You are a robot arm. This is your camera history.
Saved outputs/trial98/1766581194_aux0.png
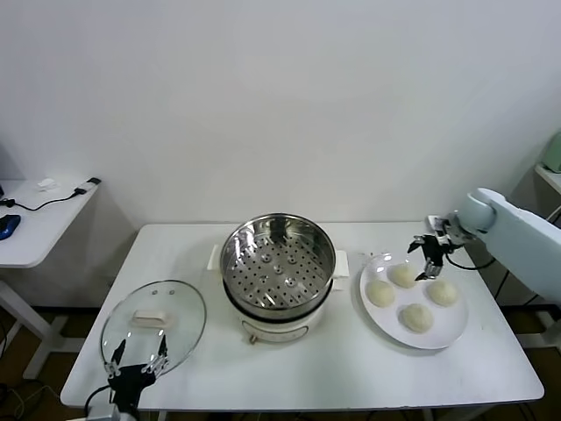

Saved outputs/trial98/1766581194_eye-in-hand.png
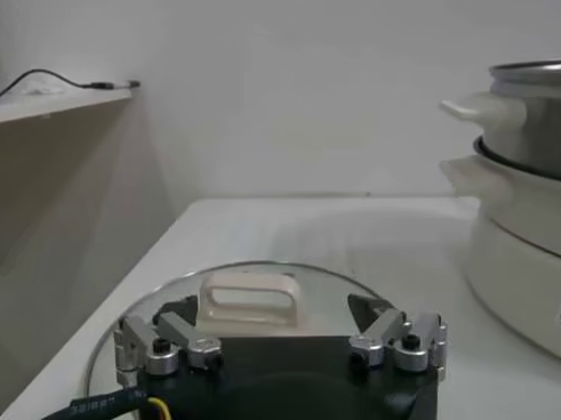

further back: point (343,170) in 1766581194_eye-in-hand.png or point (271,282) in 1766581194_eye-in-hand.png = point (343,170) in 1766581194_eye-in-hand.png
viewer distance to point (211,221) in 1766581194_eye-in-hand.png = 600 millimeters
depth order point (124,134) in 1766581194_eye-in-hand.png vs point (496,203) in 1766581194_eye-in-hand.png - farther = point (124,134) in 1766581194_eye-in-hand.png
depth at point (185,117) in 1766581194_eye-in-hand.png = 659 millimeters
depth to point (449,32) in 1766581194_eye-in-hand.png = 580 millimeters
